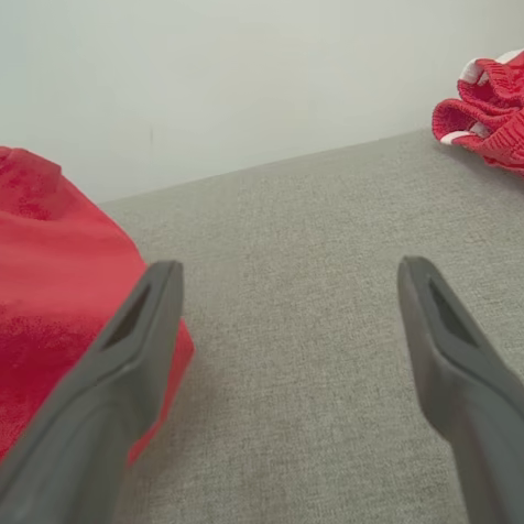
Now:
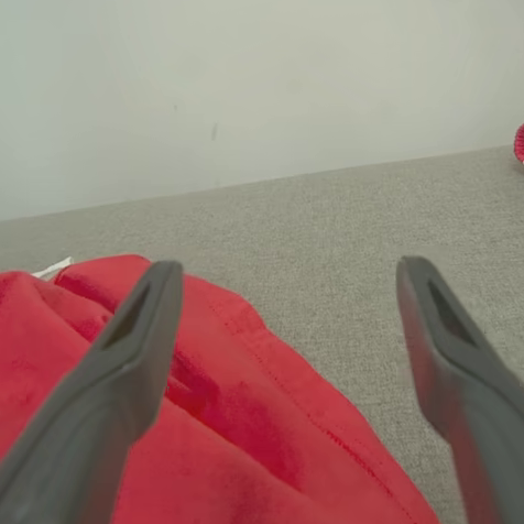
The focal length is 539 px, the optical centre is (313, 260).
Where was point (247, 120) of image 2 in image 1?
[180, 121]
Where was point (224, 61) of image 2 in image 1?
[150, 63]
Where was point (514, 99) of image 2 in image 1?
[440, 82]
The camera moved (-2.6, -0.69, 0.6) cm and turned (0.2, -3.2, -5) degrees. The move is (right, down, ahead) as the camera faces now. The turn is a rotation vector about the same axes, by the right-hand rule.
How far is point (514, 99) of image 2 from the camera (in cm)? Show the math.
In image 1: (440, 82)
Lens distortion: small
Without the rotation = (440, 82) rotated by (-0.2, 3.2, 5) degrees = (487, 95)
Disparity in x = 487 - 514 = -27 px
Pixels from centre = 487 - 313 = 174 px
Depth = (focal length * move right - pixels from centre * move ahead) / disparity = (539 * (-2.6) - 174 * 0.6) / (-27) = (-1401.4 - 104.4) / (-27) = -1505.8 / (-27) = 55.8 cm
